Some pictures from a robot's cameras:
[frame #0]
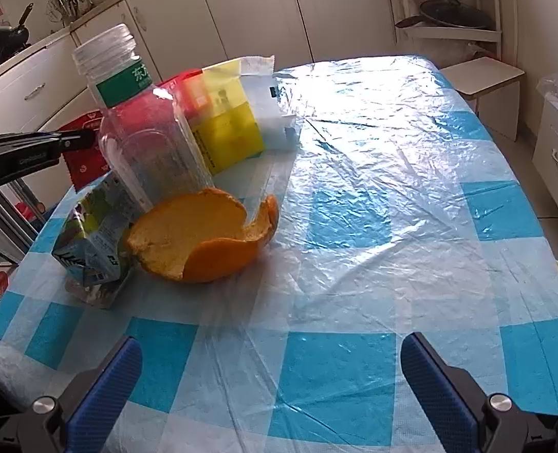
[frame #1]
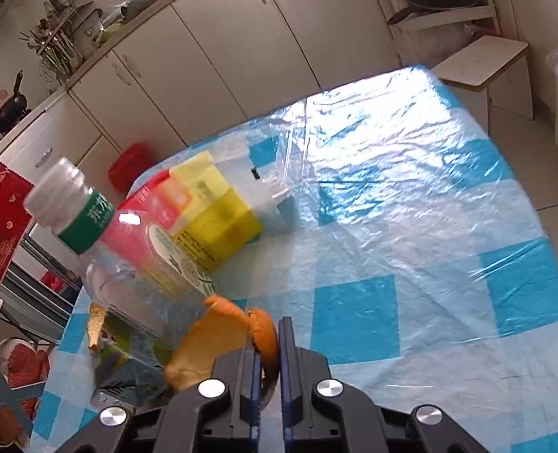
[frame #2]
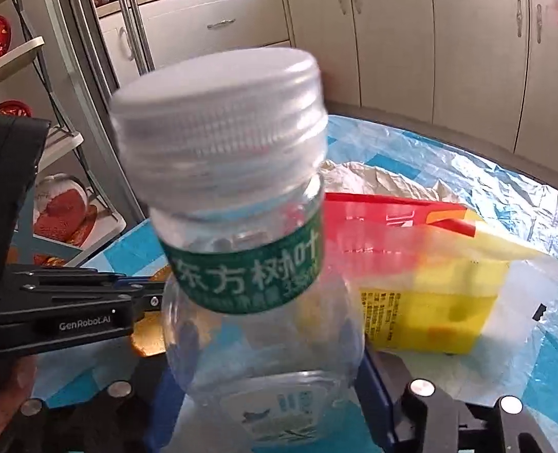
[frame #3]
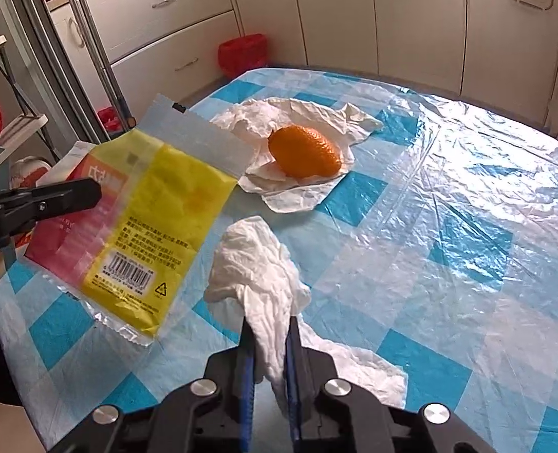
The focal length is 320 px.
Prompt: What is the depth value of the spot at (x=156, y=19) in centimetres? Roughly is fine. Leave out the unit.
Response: 107

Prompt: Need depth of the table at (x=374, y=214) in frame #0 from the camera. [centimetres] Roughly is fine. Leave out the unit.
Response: 20

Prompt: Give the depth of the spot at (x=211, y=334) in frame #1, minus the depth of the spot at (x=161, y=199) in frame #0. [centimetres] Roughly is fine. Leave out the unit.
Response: -7

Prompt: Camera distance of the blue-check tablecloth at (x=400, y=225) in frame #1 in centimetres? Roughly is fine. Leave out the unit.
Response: 21

